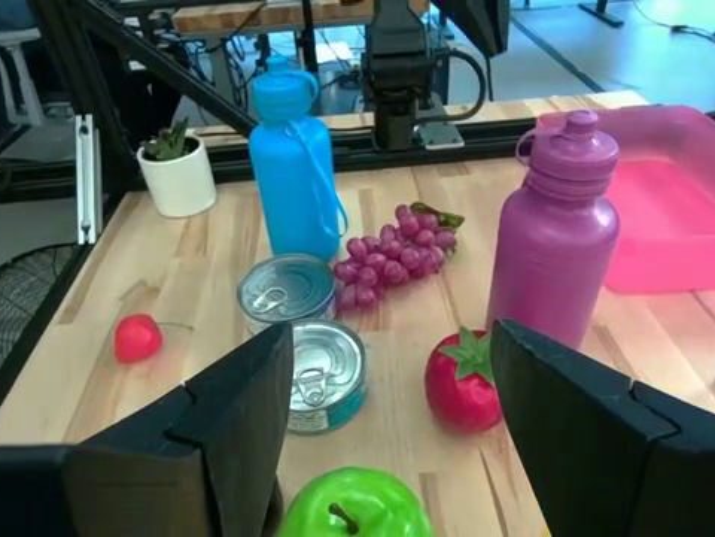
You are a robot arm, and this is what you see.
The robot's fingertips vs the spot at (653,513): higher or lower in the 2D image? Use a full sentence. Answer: In the 2D image, the robot's fingertips appear higher than the spot at (653,513).
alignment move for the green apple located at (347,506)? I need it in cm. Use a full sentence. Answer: The alignment correction needed for the green apple located at (347,506) in the gripper's frame is 1.5cm to the left and 13.8cm down.
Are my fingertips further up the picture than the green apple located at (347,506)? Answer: Yes.
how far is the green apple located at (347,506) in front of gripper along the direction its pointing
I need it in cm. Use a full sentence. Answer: The along-axis distance from the fingertips to the green apple located at (347,506) works out to 8.4cm.
